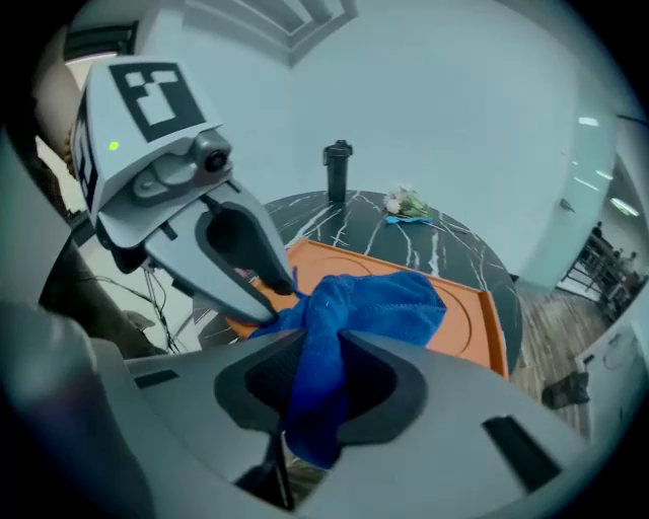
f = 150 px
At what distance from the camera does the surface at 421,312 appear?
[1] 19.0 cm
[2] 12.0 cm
2
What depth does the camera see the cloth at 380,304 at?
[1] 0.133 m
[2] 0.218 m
1
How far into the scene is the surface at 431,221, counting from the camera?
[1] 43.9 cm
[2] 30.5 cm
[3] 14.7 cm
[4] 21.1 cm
1
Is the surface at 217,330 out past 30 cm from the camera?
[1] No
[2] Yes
1
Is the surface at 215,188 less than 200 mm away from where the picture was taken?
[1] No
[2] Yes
2
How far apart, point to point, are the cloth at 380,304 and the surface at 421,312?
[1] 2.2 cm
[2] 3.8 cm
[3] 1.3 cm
2
